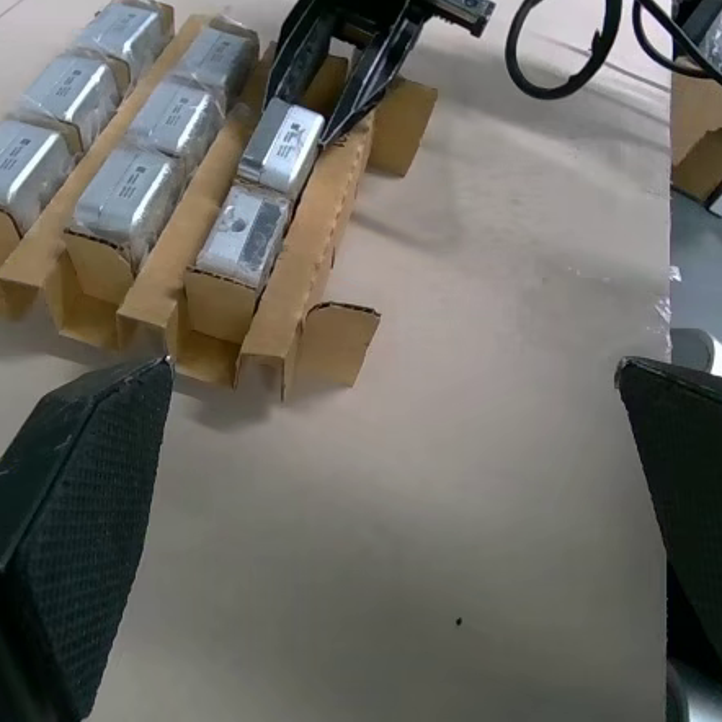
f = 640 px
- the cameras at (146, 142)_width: 29 mm
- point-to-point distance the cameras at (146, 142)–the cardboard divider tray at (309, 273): 81 mm
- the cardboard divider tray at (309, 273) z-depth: 235 mm
